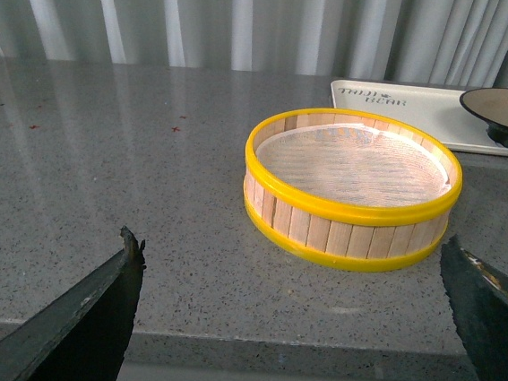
Is the steamer basket at 345,236 to the left or right of the tray at 433,110 in the image?
Options: left | right
left
Based on the photo, is the steamer basket at 345,236 too wide to grip with fingers that open to 0.3 m?
Options: Yes | No
No
To bring the tray at 433,110 over to the steamer basket at 345,236, does the robot need to move it down or up in the image?
Options: down | up
down
